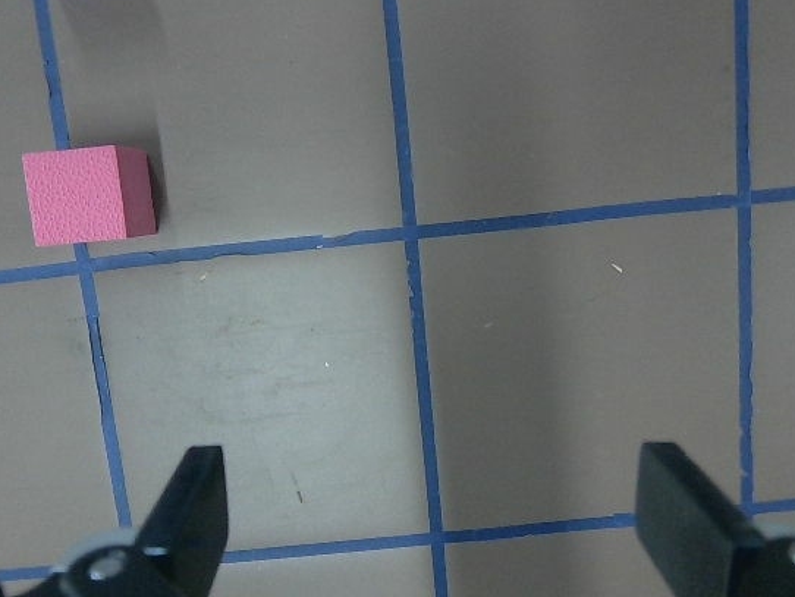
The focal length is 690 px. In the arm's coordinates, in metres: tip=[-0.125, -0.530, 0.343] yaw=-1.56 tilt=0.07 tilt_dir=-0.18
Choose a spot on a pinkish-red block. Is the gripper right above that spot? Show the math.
Pinkish-red block: pixel (87, 192)
Where the gripper would land: (402, 279)
Error right in the image ≈ -0.199 m
Error up in the image ≈ 0.066 m
Image right, in the arm's axes = (cos(yaw), sin(yaw)) = (cos(-1.56), sin(-1.56)) = (0.011, -1.000)
Image up, in the arm's axes = (-sin(yaw), cos(yaw)) = (1.000, 0.011)
Move = error right * image right + error up * image up = -0.199 * (0.011, -1.000) + 0.066 * (1.000, 0.011) = (0.064, 0.200) m
New position = tip + move = (-0.125, -0.530) + (0.064, 0.200) = (-0.061, -0.330) m
Distance to move = sqrt(0.064^2 + 0.200^2) = 0.210 m
Lined up (within 0.02 m)? 0.210 >= 0.02, so no
